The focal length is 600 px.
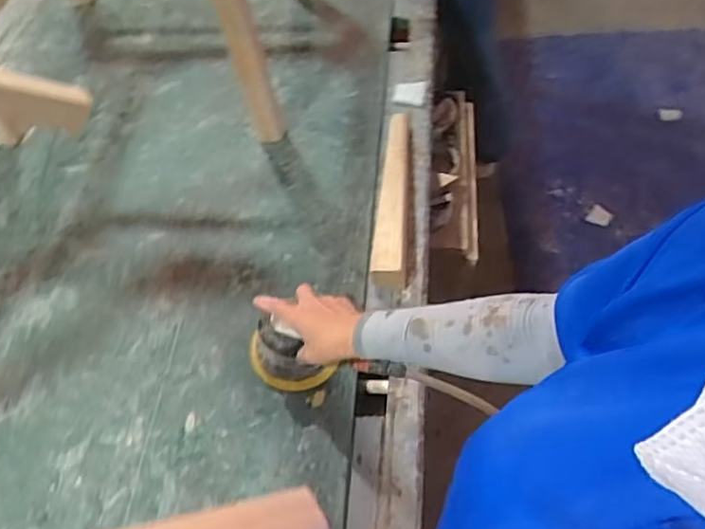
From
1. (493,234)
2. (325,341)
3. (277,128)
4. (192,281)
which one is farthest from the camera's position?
(493,234)

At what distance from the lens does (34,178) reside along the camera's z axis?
101.7 cm

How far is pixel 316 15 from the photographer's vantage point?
1278mm

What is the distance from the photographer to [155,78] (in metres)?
1.154

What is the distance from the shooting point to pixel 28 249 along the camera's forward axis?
3.110ft

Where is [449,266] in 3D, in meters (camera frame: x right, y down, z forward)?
(0.285, 0.007, 1.751)

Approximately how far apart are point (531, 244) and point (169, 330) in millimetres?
1277

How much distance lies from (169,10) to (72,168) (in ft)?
1.730

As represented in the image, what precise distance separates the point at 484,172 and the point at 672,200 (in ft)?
2.119

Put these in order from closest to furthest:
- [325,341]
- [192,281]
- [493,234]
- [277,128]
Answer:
[325,341]
[192,281]
[277,128]
[493,234]

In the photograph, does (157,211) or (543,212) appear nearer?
(157,211)

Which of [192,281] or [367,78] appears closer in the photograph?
[192,281]

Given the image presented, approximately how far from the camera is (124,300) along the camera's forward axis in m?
0.848

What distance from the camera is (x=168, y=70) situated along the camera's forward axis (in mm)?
1164

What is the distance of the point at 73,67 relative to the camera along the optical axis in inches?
52.14

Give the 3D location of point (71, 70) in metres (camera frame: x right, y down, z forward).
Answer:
(-0.625, -0.431, 1.339)

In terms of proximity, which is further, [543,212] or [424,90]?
[543,212]

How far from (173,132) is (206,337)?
0.434m

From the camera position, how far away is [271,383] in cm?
75.8

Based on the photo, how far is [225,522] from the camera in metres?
0.323

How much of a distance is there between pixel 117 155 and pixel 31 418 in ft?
1.568

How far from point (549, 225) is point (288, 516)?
166.7cm

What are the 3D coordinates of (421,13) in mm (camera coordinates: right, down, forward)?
(146, -533, 1277)
